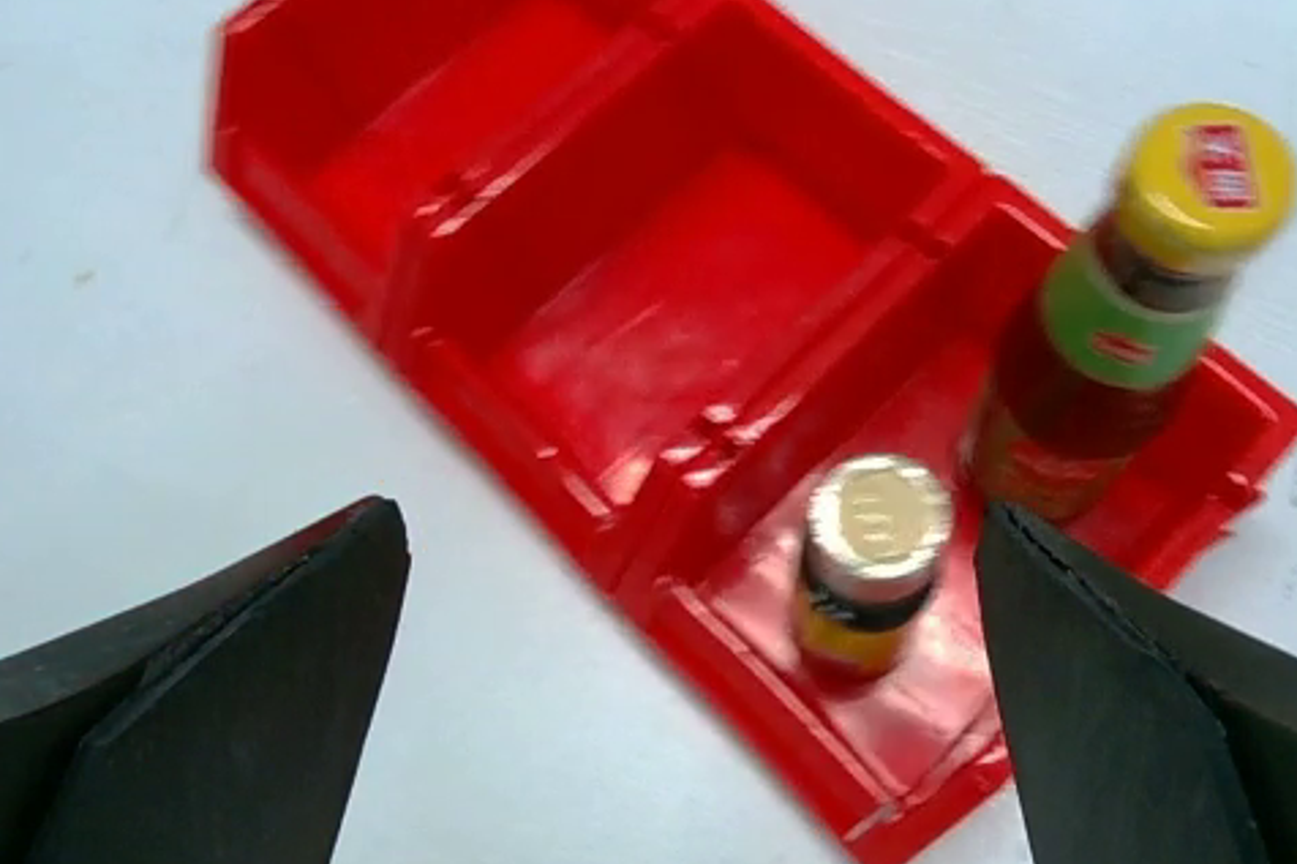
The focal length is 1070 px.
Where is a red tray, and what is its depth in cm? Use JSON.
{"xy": [674, 268], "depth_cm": 41.6}
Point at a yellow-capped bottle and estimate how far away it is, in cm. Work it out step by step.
Location: (1099, 350)
Edge pixels: (1052, 265), (1199, 353)
Apparent size = √((1199 − 1052)² + (353 − 265)²) = 171 px
Real size ≈ 3.9 cm
Depth = focal length × real size ÷ apparent size = 1070 × 3.9 ÷ 171 = 24.4 cm
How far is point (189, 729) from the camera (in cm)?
9.0
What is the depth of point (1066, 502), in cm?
33.4
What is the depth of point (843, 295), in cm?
32.4
